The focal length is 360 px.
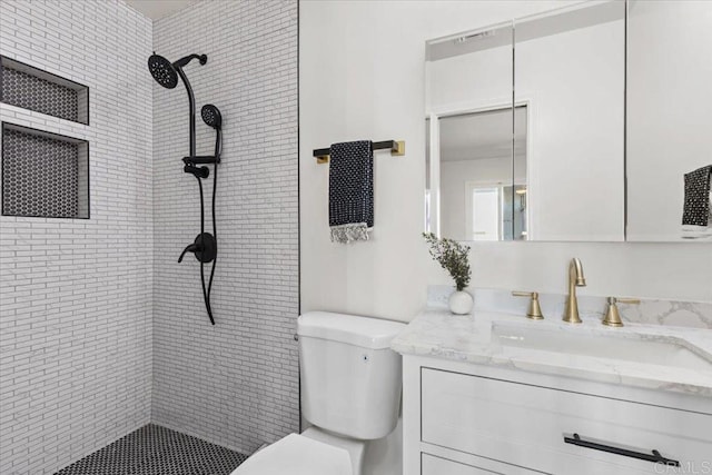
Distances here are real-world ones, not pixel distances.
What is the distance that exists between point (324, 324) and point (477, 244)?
0.69 metres

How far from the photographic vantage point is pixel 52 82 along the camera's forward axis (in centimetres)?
183

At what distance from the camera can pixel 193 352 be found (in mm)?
2096

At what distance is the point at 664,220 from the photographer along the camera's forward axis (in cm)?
119

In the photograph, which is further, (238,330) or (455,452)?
(238,330)

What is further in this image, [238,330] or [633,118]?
[238,330]

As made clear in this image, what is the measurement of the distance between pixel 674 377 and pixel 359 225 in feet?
3.47

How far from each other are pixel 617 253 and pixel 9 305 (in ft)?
8.20

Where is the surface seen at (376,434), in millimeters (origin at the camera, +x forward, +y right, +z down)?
(1344, 77, 732)

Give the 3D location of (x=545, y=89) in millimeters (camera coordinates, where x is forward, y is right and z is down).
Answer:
(1326, 696, -543)

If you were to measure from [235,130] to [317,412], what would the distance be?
145 cm

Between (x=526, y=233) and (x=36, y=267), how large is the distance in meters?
2.19

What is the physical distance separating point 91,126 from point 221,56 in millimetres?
792

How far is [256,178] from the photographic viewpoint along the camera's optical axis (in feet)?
6.20

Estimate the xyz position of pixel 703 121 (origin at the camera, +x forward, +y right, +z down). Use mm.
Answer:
(1142, 1099, -366)

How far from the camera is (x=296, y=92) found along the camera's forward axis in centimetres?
177

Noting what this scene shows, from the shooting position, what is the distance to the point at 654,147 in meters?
1.20

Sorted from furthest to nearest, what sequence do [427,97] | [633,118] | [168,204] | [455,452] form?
[168,204]
[427,97]
[633,118]
[455,452]

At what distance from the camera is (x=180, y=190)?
2145 mm

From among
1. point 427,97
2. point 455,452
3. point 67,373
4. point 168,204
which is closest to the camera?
point 455,452

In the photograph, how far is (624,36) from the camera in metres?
1.23

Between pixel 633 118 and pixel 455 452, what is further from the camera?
pixel 633 118

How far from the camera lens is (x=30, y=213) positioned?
5.67 feet
